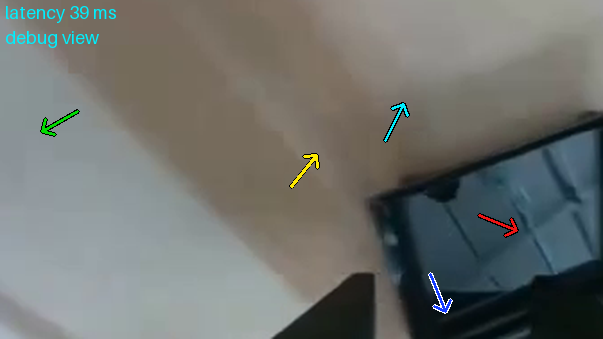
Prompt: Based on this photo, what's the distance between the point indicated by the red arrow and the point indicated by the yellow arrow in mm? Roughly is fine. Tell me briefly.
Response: Best guess: 49 millimetres.

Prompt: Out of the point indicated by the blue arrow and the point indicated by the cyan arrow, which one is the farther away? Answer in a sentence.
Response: The point indicated by the blue arrow is the farther one.

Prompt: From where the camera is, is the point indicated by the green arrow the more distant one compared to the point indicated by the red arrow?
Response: no

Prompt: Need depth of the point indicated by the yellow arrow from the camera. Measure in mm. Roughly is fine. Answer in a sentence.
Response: It's 112 millimetres away.

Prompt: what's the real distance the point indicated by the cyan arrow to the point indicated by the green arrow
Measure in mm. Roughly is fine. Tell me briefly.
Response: Best guess: 61 millimetres.

